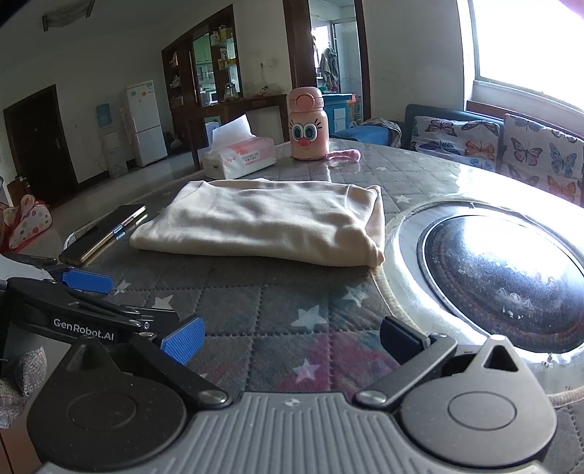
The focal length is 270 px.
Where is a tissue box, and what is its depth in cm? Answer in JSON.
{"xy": [232, 162], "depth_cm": 46.6}
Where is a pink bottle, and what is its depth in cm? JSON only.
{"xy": [309, 120], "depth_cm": 49.5}
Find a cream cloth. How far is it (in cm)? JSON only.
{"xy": [319, 222], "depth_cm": 26.9}
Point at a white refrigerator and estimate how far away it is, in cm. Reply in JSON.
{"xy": [142, 117], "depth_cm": 353.9}
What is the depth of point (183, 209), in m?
0.325
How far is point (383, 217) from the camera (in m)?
0.295
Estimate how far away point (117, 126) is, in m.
3.570
